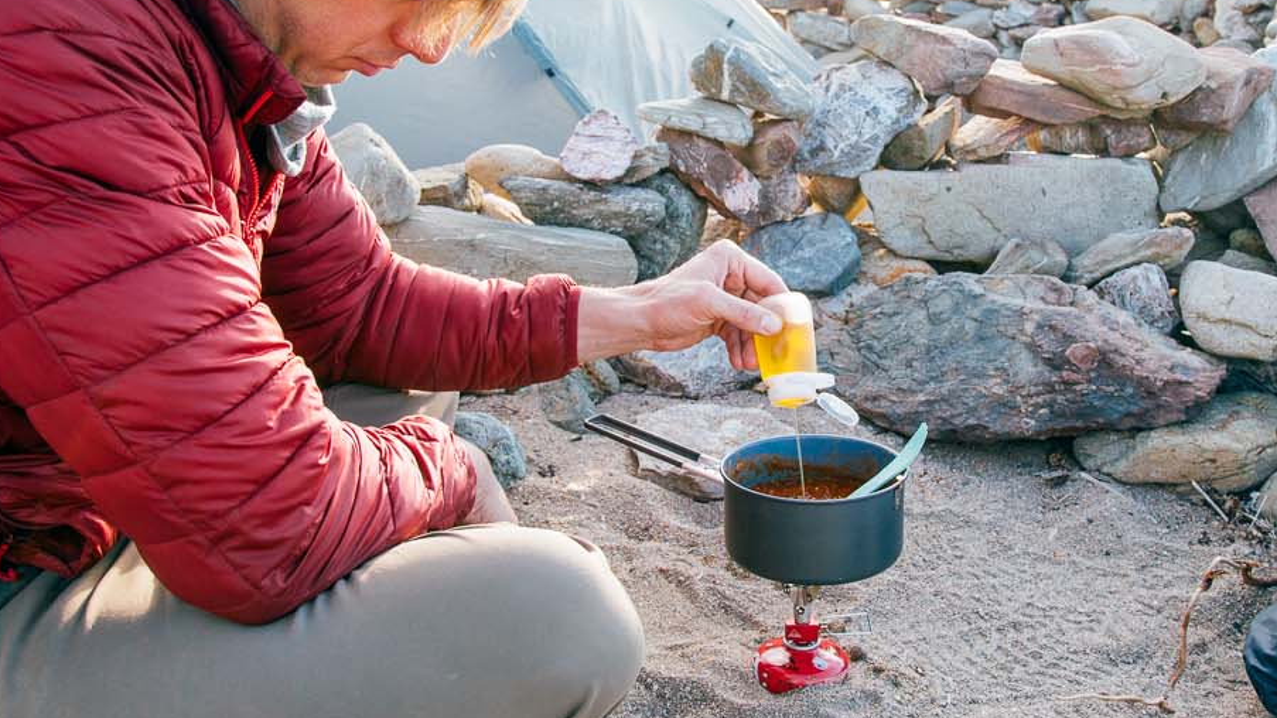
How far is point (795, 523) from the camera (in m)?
2.002
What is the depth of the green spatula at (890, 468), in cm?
203.9
